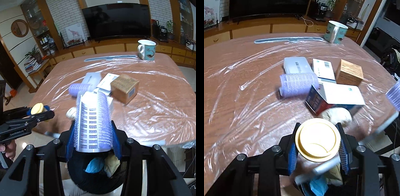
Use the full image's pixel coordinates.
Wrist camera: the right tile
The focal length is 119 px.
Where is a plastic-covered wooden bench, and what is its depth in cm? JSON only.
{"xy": [242, 92], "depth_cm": 20.2}
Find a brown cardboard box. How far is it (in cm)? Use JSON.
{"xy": [349, 72], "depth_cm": 25.4}
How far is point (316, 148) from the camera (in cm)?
8.3
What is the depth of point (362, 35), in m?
2.424
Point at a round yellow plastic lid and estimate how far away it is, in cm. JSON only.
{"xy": [317, 140], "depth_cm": 8.7}
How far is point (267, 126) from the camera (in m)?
0.180
